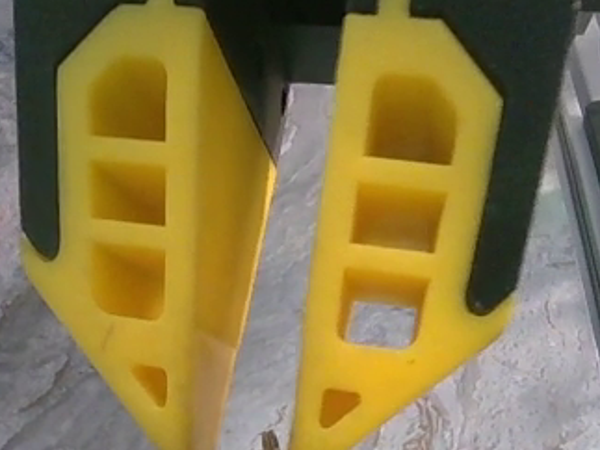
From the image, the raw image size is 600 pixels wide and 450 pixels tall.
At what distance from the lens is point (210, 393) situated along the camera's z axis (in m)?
0.106

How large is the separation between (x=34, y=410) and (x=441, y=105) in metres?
0.325

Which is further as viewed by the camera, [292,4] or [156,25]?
[292,4]

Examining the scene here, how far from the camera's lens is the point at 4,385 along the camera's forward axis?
372 mm

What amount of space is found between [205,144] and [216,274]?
2.0 cm

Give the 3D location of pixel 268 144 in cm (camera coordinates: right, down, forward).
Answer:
(-0.6, -1.5, 13.7)

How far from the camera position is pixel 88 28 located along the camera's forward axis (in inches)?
3.71

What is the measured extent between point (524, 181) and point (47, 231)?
0.061m

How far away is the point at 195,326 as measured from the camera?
0.318ft

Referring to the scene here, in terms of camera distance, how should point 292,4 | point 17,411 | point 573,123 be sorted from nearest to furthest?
point 292,4, point 17,411, point 573,123

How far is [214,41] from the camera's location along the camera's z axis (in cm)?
9.8

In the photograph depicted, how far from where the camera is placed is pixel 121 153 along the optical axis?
0.095 meters

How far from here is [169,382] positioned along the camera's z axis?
97 mm

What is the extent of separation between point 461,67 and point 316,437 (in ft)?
0.163

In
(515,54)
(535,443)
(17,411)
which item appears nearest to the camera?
(515,54)

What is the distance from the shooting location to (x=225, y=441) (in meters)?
0.330

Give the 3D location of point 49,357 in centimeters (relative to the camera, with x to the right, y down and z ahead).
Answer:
(-13.6, 7.2, 38.4)

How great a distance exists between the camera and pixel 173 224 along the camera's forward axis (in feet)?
0.311

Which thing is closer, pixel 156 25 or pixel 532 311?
pixel 156 25

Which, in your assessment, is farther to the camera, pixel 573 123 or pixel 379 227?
pixel 573 123

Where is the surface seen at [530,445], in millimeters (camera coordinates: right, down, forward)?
(100, 95, 312)

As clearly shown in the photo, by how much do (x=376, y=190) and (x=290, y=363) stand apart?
0.928ft

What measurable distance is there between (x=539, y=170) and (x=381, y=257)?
2.1cm
